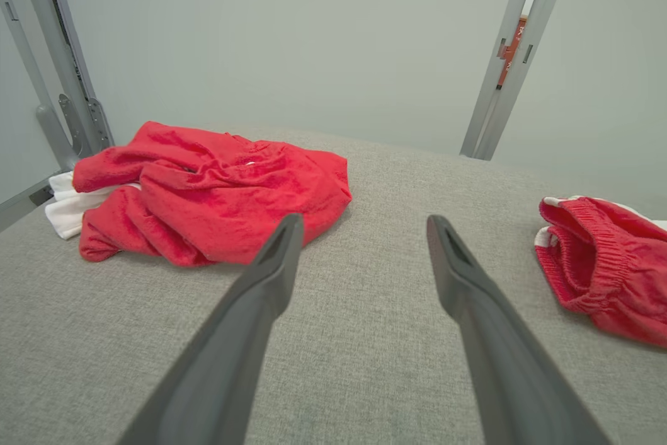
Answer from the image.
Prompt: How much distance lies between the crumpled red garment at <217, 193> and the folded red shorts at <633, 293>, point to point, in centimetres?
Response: 29.1

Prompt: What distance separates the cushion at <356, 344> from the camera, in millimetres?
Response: 191

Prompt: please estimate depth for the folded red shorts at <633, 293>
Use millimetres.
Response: 194

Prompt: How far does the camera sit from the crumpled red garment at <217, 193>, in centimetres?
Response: 22.1

